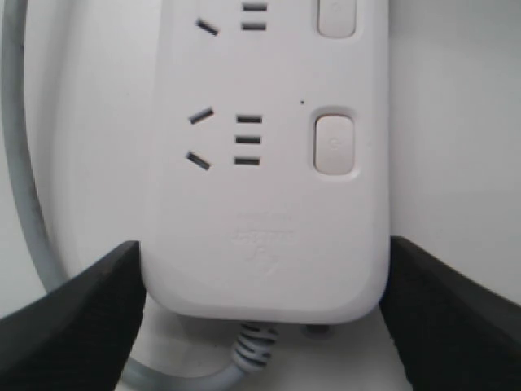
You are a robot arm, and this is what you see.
[request] Project the fingertip-to-switch seen at (334, 129) vector onto the approach axis: how long is it? Reply in plain English.
[reply] In the pointing direction, the distance still to close between the jaws and the switch seen at (334, 129) is 0.4 in.
[request] In gripper coordinates, how is the power strip seen at (266, 226) offset from the fingertips? Reply in plain English.
[reply] In the end effector's own frame, reaching the power strip seen at (266, 226) takes a move of 0.0 in right, 0.8 in up and 0.1 in back.
[request] how much left or right till im lined up with the switch seen at (334, 129)
Reply in plain English.
[reply] Laterally, the switch seen at (334, 129) lies away from the gripper tips by 0.8 in right.
